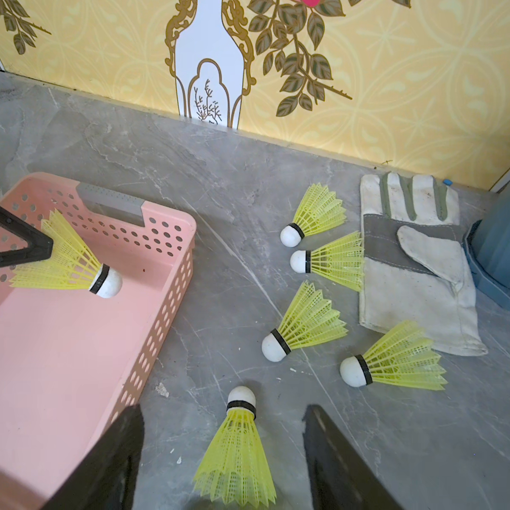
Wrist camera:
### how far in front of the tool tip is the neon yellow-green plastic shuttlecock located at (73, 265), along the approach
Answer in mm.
151

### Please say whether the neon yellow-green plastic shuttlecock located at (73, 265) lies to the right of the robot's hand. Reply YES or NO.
NO.

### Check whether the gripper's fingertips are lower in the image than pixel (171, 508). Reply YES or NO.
NO.

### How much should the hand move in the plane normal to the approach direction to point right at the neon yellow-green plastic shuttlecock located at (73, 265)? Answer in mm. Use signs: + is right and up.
[-124, -26]

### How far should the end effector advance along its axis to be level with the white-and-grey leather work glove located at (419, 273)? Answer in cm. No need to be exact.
25

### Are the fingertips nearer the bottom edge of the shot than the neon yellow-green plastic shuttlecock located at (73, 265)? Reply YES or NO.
YES.

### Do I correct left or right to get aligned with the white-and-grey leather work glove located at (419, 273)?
right

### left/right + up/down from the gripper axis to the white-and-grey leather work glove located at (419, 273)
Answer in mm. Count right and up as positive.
[250, -90]

